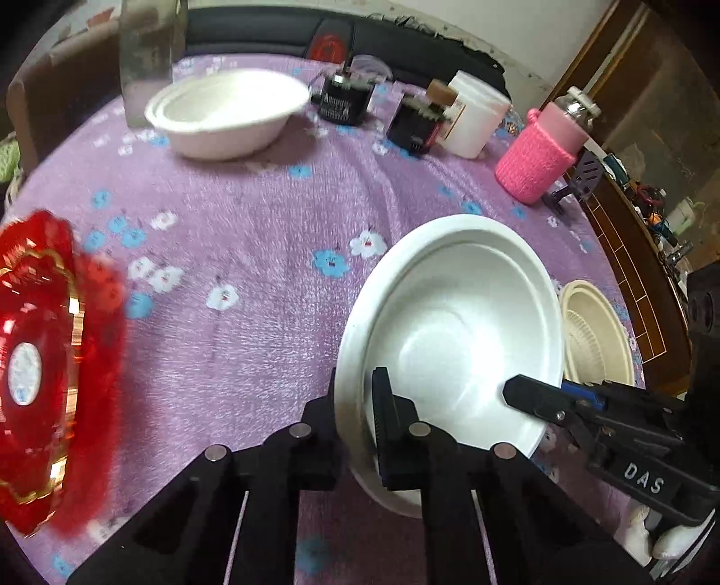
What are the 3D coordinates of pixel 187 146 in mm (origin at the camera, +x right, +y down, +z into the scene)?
(-137, -126, 163)

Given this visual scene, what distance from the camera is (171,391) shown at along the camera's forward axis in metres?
0.115

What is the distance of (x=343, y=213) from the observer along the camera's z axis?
0.201 m

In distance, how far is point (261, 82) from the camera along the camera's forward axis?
20.5cm

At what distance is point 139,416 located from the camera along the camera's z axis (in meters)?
0.101

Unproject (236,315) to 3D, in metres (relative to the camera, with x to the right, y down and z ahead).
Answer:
(-0.070, 0.007, 0.146)

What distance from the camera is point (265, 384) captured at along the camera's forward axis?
0.440 feet

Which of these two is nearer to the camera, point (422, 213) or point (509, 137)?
point (422, 213)

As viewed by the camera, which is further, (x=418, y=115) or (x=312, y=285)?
(x=418, y=115)

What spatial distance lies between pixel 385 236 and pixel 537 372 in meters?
0.141

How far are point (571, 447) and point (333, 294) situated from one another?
249 millimetres

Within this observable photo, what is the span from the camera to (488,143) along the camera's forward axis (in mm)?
390

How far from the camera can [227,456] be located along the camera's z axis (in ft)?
0.211

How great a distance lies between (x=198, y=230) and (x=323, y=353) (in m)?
0.119

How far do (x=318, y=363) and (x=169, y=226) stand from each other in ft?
0.463

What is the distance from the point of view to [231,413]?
12.2 centimetres

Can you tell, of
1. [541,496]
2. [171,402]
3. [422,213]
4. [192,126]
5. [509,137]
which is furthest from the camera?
[509,137]
